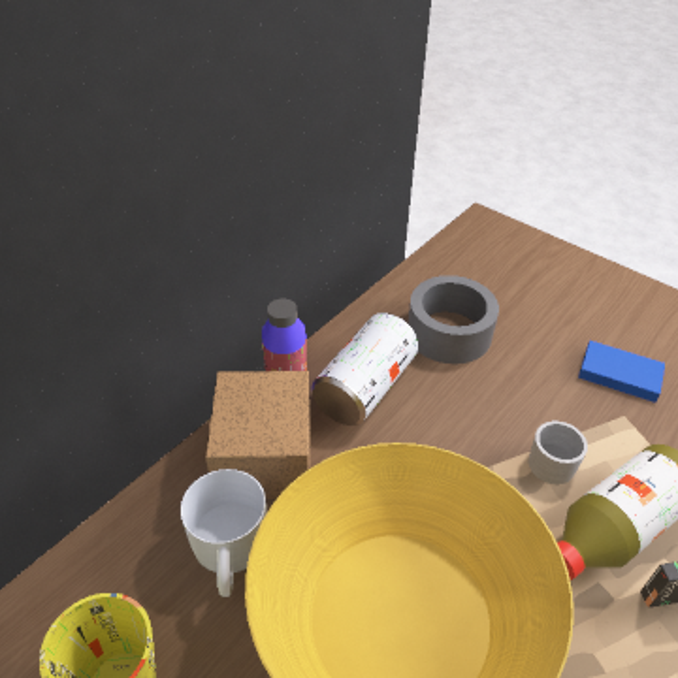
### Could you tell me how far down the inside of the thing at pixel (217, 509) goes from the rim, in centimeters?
5.3

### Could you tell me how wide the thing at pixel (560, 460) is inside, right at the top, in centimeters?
4.3

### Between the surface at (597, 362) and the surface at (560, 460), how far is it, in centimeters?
17.5

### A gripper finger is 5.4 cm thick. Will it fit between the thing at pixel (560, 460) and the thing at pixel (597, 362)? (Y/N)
Y.

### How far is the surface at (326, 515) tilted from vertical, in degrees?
34

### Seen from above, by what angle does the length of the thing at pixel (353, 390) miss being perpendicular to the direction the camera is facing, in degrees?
57

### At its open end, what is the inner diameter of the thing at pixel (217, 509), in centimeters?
7.0

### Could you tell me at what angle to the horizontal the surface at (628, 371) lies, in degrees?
1

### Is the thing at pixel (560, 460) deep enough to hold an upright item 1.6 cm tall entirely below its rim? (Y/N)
Y.

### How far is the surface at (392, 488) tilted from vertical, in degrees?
33

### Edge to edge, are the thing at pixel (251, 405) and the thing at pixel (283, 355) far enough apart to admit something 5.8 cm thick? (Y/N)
N.

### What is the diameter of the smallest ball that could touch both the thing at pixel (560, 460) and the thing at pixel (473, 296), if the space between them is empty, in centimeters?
13.2

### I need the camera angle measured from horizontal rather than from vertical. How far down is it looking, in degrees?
45

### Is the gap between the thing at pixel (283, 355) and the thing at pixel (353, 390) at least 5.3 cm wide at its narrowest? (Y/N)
N.

